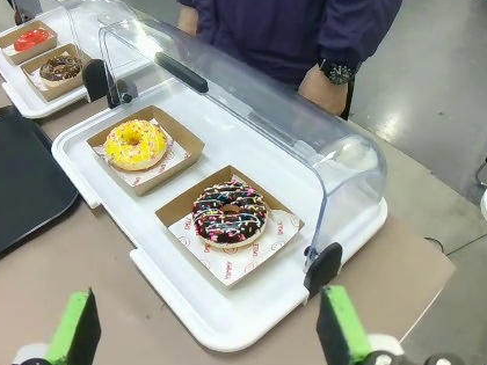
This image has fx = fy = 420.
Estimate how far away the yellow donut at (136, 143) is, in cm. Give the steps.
Real size ≈ 9.3 cm
Opposite edges: (104, 145), (166, 145)
Apparent size = 166 - 104 = 62 px
Depth = focal length * real size / apparent size = 420 * 9.3 / 62 = 63.0 cm
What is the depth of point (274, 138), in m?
0.386
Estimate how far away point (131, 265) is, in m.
0.514
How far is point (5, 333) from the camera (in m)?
0.459
